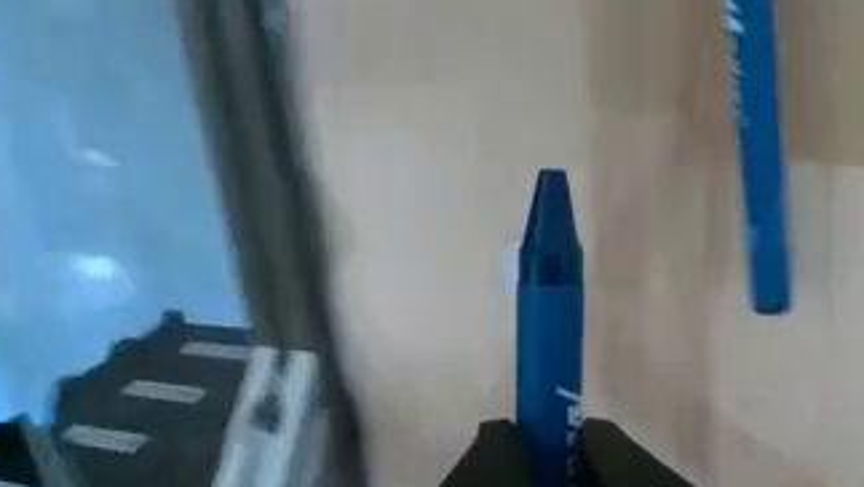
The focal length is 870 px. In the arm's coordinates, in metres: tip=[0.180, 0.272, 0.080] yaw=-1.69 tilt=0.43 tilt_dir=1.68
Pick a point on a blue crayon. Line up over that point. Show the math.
Blue crayon: pixel (552, 333)
Spot straight below the gripper: (695, 226)
Gap right in the picture ≈ 0.000 m
Gap up in the picture ≈ 0.019 m (as if seen from straight overhead; perspective puts the point's pixel below the landing spot)
Picture right, in the arm's axes = (cos(yaw), sin(yaw)) = (cos(-1.69), sin(-1.69)) = (-0.119, -0.993)
Picture up, in the arm's axes = (-sin(yaw), cos(yaw)) = (0.993, -0.119)
Move = gap right × picture right + gap up × picture up = 0.000 × (-0.119, -0.993) + 0.019 × (0.993, -0.119) = (0.019, -0.002) m
Target = tip + move = (0.180, 0.272) + (0.019, -0.002) = (0.199, 0.270) m
Length of the move = √(0.019² + (-0.002)²) = 0.019 m
Lined up before moving (within 0.02 m)? 0.019 < 0.02, so yes
